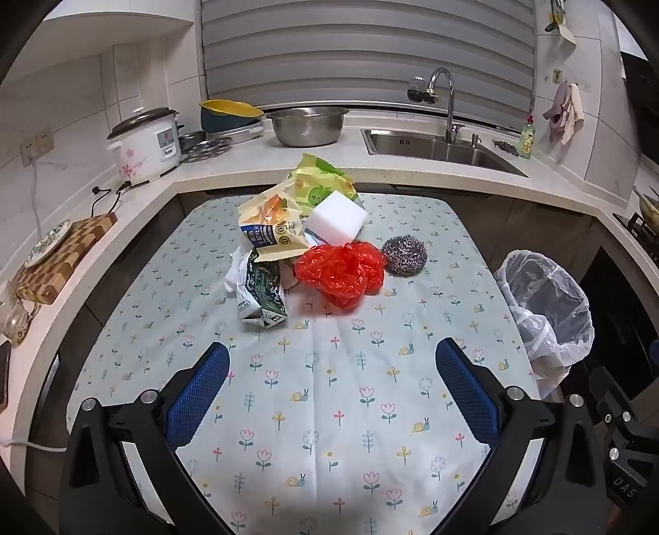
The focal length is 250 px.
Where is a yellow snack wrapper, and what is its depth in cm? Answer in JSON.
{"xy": [271, 218], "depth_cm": 34.0}
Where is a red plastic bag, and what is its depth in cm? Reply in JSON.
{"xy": [349, 272], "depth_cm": 30.5}
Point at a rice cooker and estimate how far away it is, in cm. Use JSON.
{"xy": [145, 147], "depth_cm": 54.6}
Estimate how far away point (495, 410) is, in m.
0.059
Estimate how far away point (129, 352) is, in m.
0.278
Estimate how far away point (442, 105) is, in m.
0.933
